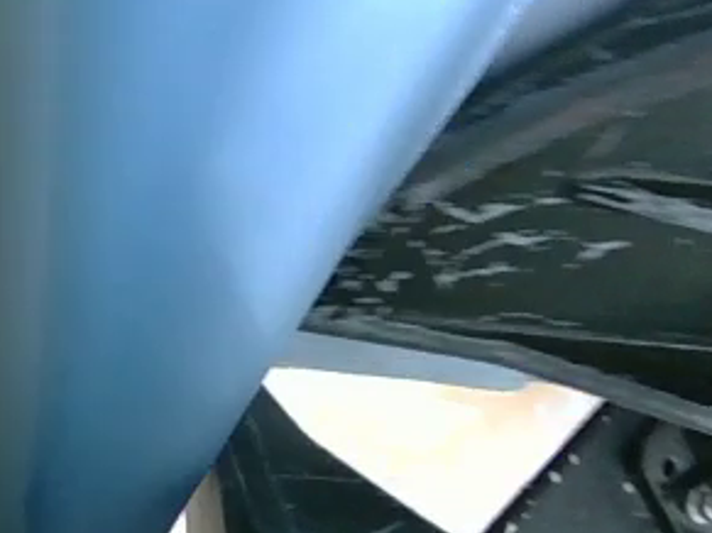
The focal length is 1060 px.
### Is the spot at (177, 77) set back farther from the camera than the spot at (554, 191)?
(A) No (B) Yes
A

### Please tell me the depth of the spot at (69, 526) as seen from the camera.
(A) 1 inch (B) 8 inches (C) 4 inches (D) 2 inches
C

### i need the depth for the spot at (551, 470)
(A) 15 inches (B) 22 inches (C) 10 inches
A

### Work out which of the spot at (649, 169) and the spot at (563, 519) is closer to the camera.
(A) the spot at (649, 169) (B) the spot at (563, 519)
A

